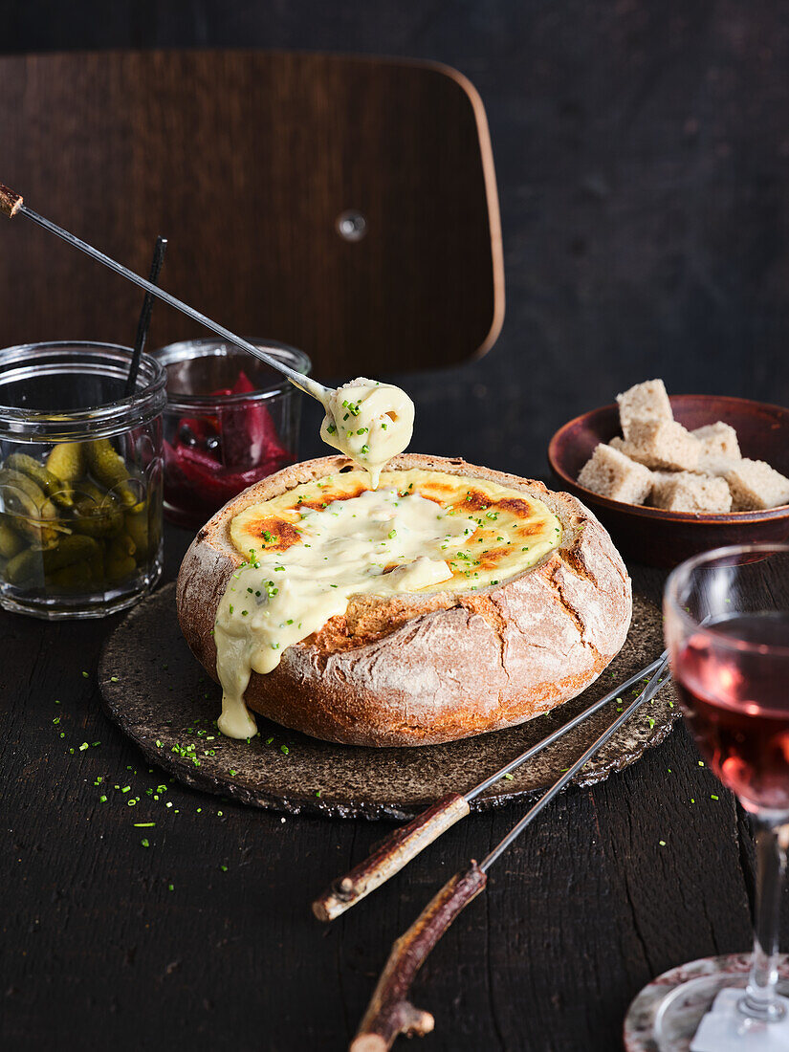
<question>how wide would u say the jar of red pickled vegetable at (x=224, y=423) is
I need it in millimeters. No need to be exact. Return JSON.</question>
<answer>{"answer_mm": 88}</answer>
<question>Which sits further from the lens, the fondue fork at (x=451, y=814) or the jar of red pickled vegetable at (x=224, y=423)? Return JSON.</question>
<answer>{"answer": "jar of red pickled vegetable"}</answer>
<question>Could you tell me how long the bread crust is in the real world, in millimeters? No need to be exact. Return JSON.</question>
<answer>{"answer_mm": 216}</answer>
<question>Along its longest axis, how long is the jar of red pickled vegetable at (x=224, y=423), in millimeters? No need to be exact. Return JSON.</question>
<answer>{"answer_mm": 128}</answer>
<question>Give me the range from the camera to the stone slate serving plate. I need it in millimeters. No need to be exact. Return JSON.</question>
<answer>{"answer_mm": 808}</answer>
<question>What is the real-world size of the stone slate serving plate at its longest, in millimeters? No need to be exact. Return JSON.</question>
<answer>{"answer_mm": 272}</answer>
